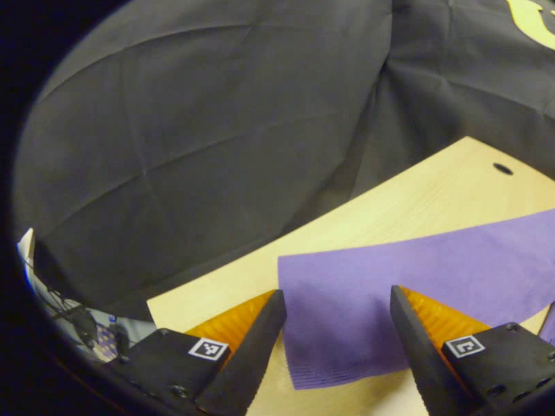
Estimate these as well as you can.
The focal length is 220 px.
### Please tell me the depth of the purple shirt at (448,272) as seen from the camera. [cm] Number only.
16.2

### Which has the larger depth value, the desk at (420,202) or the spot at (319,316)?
desk at (420,202)

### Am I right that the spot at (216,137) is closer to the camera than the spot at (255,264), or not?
No

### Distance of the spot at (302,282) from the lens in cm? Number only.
19.6

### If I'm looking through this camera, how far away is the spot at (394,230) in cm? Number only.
23.1

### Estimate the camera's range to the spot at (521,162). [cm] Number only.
31.8

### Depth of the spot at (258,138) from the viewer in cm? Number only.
62.7

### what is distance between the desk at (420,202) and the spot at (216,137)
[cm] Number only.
52.9

